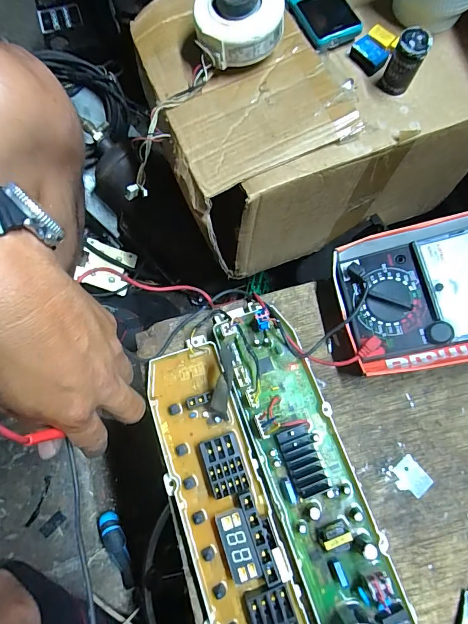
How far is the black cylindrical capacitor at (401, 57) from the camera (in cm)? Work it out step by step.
Endpoints: (423, 29), (385, 93)
Real size ≈ 7.5 cm
Size in pixels = √((423 - 385)² + (93 - 29)²) = 74 px
Focal length ≈ 380 px
Depth = focal length · real size / size in pixels = 380 · 7.5 / 74 = 38.5 cm
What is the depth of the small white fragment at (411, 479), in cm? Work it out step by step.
Endpoints: (397, 463), (425, 494)
Real size ≈ 3.8 cm
Size in pixels = √((425 - 397)² + (494 - 463)²) = 42 px
Depth = focal length · real size / size in pixels = 380 · 3.8 / 42 = 34.4 cm
